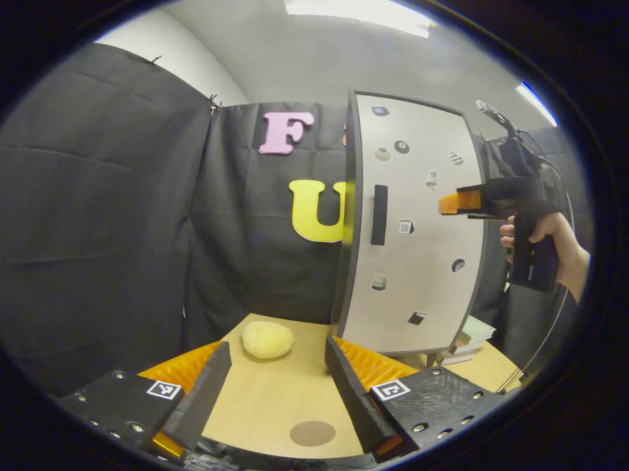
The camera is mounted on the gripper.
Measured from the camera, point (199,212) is 105.1 centimetres away.
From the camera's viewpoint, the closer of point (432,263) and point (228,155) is point (432,263).
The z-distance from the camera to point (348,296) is 45.7 centimetres.
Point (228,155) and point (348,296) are 109.9 centimetres apart.
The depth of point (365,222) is 45.6 centimetres.
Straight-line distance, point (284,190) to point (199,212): 50.8 centimetres.
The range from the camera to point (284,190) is 106.0 centimetres.
